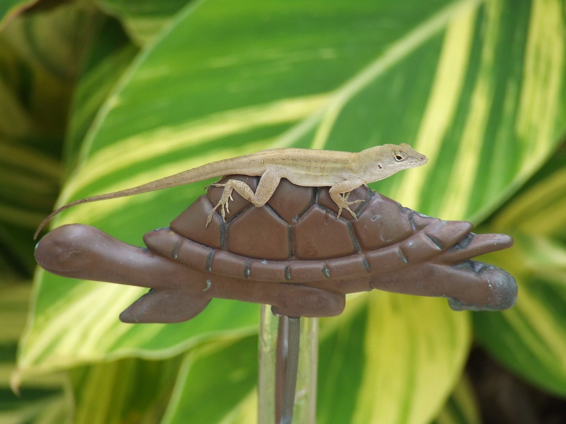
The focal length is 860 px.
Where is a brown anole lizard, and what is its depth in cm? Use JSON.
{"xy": [288, 168], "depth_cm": 31.4}
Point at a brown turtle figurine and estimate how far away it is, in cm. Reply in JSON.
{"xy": [286, 257], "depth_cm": 28.5}
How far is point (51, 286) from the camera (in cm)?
37.8
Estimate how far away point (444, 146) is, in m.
0.40
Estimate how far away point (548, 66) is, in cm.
41.3
